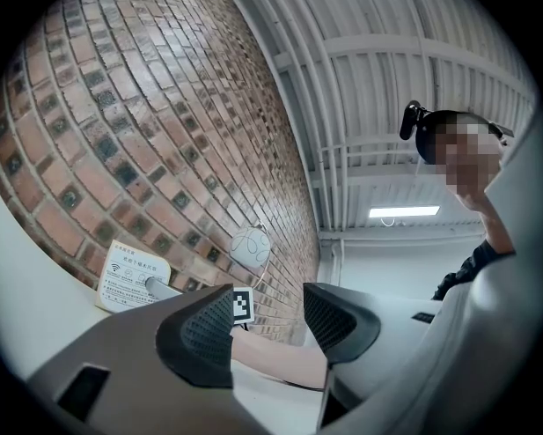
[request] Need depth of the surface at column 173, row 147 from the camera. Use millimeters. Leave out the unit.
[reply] 285
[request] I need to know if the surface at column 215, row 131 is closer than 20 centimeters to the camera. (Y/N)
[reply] N
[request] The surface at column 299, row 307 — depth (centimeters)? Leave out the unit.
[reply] 148.6
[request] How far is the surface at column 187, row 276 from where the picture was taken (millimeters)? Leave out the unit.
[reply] 328
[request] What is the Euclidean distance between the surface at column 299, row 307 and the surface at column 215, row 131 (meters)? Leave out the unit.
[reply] 1.901
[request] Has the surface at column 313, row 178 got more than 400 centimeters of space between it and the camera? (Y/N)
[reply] N
